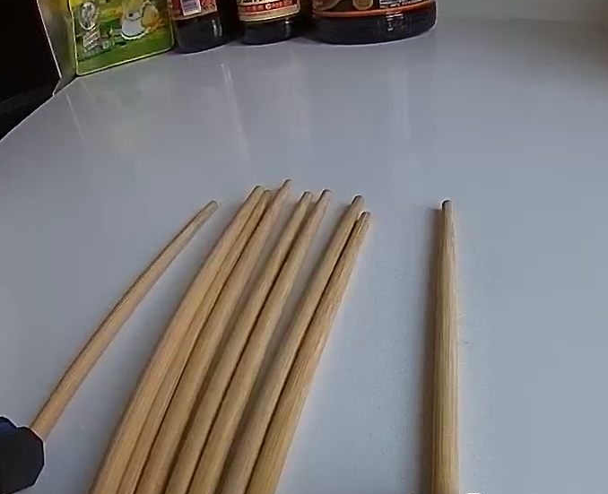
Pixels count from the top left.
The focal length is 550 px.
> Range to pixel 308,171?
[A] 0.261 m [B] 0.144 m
A
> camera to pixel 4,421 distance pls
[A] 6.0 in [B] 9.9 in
A
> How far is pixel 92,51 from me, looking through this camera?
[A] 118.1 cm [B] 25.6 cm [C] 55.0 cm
C
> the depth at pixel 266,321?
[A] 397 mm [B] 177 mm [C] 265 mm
B
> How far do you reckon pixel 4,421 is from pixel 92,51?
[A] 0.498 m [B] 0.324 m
A
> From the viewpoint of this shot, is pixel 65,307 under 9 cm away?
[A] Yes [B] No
B
